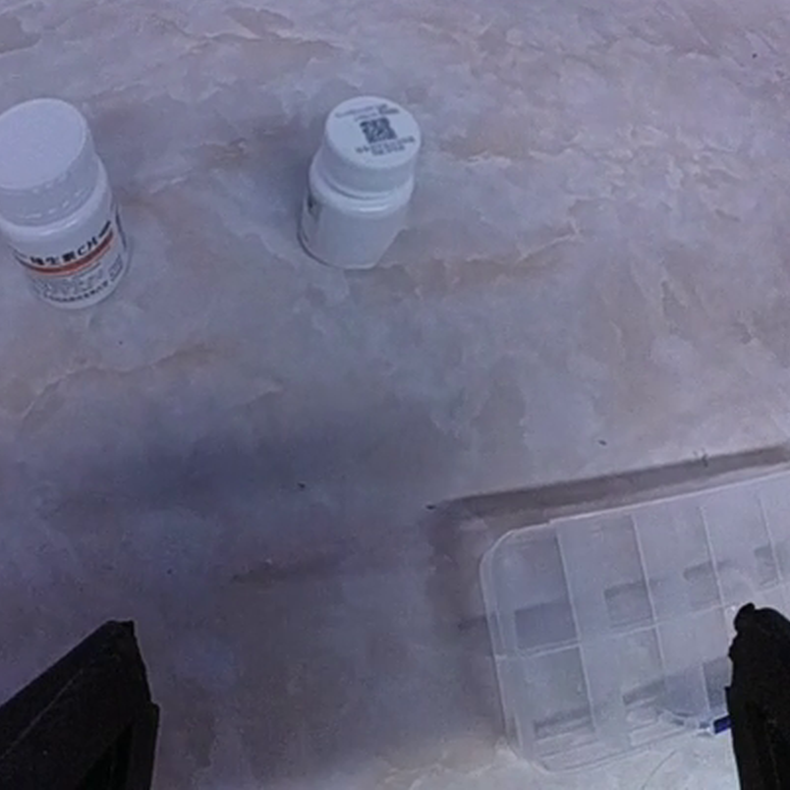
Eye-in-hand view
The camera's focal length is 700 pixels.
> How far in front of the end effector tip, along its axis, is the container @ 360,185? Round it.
About 11 centimetres.
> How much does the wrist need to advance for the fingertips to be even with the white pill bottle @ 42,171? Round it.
About 8 centimetres.
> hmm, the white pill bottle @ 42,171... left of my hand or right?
Left.
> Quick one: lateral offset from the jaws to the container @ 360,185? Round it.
Left 2 centimetres.
